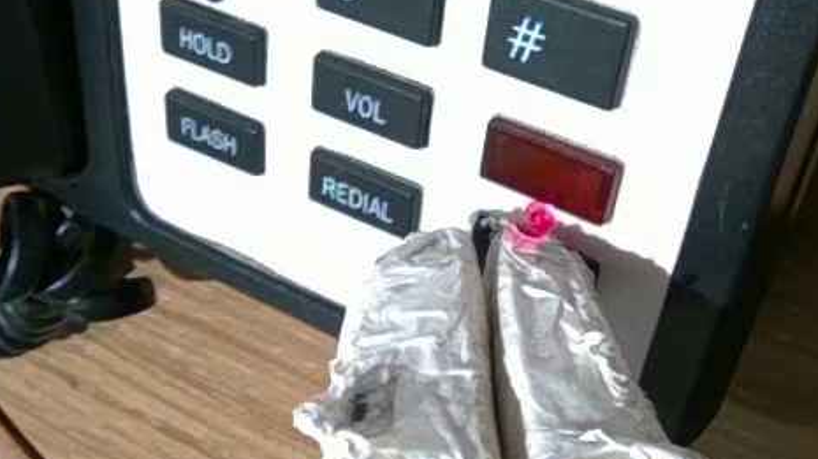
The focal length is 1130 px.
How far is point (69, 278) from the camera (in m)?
0.17
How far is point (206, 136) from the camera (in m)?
0.14
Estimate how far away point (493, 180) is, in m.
0.12
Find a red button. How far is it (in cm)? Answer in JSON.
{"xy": [560, 174], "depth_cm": 11.4}
